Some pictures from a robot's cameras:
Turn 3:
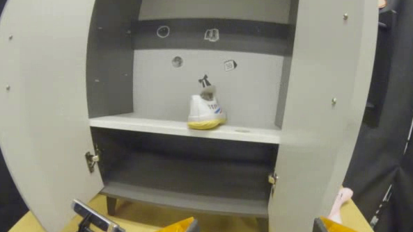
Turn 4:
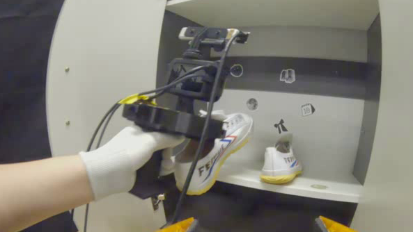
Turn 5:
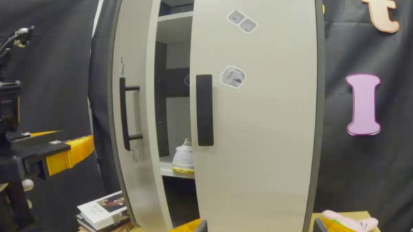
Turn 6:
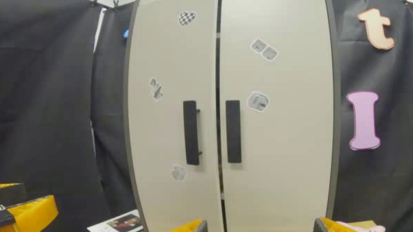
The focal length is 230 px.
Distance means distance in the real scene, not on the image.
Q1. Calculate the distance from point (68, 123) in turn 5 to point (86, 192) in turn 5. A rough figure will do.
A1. 46 centimetres.

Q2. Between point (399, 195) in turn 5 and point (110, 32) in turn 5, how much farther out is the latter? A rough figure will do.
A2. 42 centimetres.

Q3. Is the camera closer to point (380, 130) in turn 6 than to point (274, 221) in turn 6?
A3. No.

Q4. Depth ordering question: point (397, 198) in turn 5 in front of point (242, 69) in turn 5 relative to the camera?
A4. No.

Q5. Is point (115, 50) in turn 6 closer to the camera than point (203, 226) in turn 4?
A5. No.

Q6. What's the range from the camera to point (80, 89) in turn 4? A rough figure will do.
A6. 34 centimetres.

